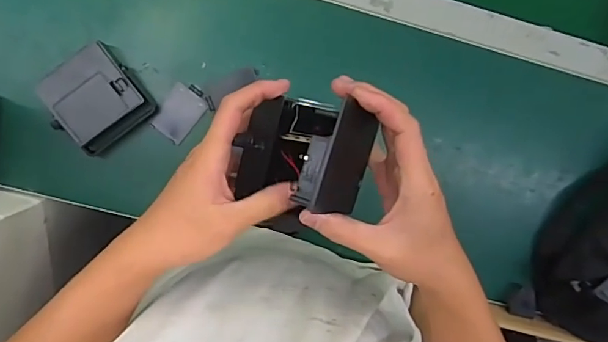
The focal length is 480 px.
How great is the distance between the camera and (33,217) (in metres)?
0.53

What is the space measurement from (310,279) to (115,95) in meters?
0.28

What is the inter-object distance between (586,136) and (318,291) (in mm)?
438

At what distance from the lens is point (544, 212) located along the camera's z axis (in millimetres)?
625

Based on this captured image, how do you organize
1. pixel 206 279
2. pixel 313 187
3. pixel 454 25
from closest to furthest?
pixel 313 187 < pixel 206 279 < pixel 454 25

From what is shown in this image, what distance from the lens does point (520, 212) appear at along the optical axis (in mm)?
606

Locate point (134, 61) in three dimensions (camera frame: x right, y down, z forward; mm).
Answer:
(-194, -125, 542)

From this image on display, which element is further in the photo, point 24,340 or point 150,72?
point 150,72

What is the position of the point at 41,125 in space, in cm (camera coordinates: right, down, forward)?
(-29.6, -5.1, 52.9)

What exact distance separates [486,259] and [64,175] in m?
0.51

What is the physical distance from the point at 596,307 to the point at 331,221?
42.4 cm

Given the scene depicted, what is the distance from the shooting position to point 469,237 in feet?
2.00

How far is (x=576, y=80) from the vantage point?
0.61 meters

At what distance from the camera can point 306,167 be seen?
315 millimetres

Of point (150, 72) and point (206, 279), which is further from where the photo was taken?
point (150, 72)

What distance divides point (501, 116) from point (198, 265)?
414 mm

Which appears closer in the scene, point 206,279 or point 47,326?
point 47,326

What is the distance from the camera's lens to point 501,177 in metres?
0.61

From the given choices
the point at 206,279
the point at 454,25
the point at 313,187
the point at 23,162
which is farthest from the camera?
the point at 454,25

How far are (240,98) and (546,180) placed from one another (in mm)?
464

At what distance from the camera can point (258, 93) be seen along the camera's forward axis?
32.7 cm

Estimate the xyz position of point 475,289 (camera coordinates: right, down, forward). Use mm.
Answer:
(124, 86, 357)

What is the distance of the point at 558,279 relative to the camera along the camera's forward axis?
0.60 meters
